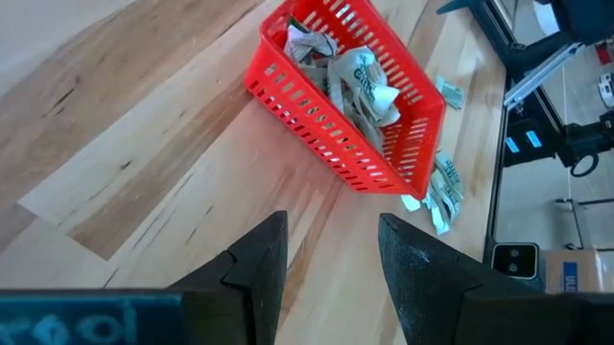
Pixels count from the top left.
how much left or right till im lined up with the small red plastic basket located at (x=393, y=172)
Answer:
4.5cm to the right
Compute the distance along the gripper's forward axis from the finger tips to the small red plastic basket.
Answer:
9.6cm
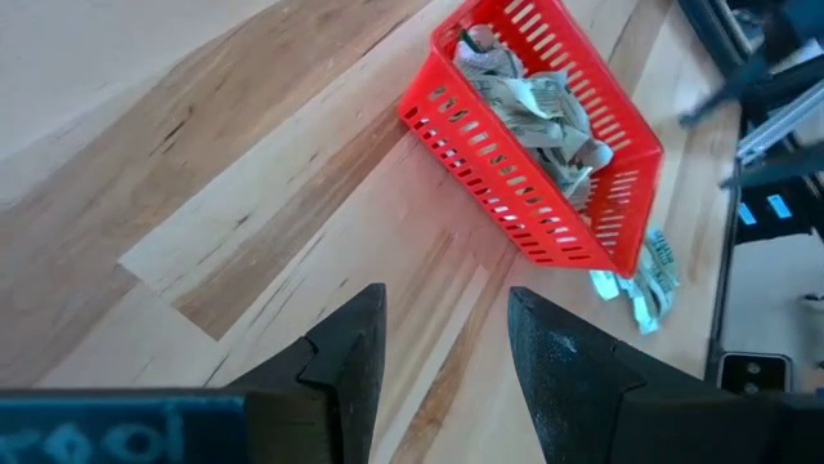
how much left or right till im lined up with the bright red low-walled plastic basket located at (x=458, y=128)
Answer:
1.0cm to the right
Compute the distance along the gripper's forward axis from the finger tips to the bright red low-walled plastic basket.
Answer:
10.3cm
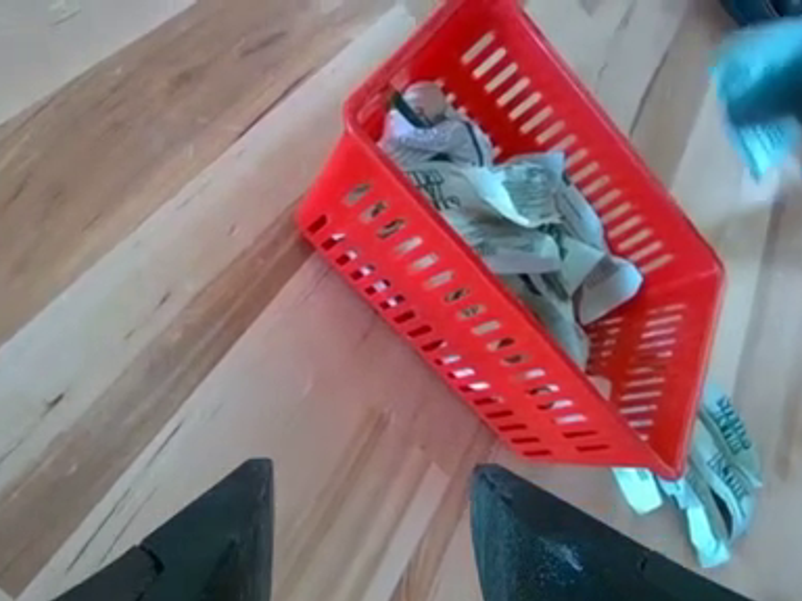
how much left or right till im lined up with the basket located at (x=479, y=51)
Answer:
4.7cm to the right
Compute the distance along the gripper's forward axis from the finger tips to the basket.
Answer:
17.6cm
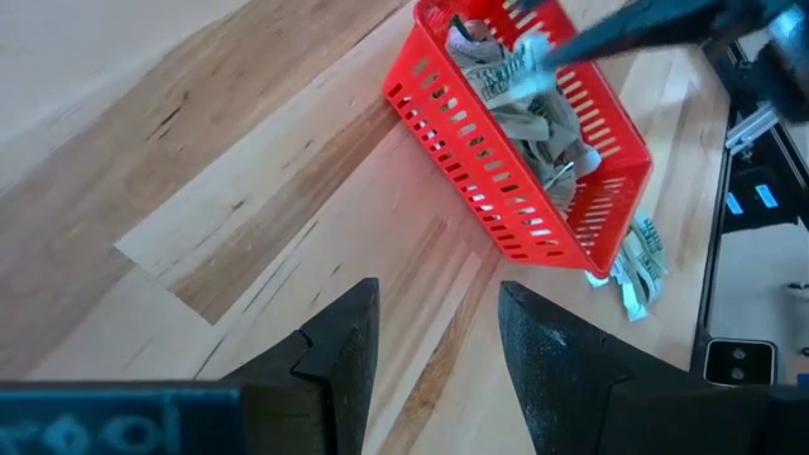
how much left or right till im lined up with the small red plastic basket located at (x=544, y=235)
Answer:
5.9cm to the right
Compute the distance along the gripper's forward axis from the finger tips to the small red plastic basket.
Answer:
9.8cm
